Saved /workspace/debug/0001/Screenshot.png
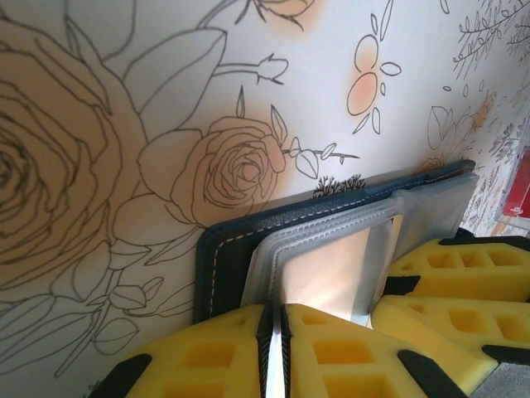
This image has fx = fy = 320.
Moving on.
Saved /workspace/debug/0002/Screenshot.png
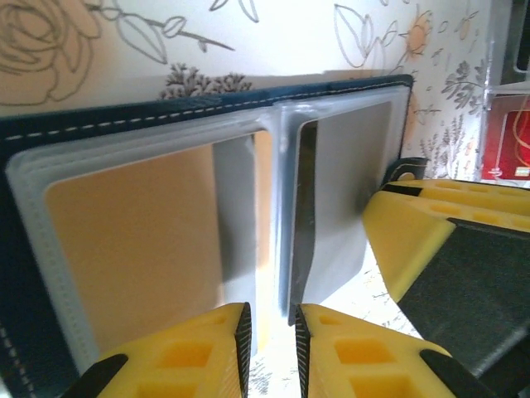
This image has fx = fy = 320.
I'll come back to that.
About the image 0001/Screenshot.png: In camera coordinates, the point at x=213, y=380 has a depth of 0.056 meters.
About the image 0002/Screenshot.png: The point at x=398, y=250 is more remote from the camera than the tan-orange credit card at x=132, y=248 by 0.038 meters.
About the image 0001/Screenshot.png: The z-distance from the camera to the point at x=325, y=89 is 0.076 meters.
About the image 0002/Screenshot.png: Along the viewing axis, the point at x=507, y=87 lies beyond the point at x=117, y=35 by 0.143 meters.
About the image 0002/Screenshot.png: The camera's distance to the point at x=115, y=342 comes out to 0.080 meters.
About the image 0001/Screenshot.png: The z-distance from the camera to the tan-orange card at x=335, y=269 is 0.099 meters.
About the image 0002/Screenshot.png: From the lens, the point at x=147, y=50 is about 0.069 meters away.
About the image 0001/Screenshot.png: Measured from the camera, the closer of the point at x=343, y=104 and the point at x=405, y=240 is the point at x=343, y=104.
